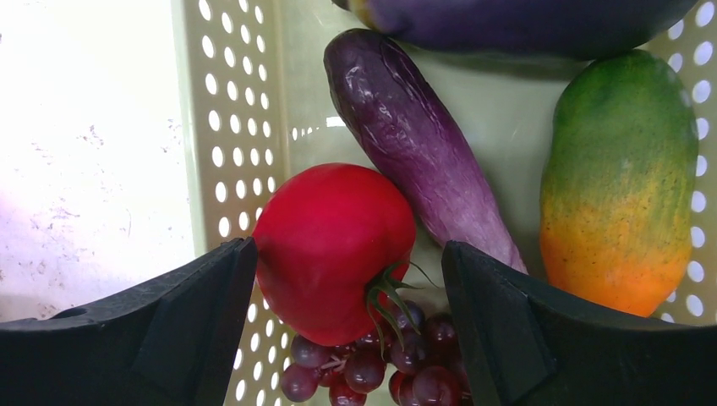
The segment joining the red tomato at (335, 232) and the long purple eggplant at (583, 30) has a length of 12.0 centimeters.
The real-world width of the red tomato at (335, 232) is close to 5.5 centimeters.
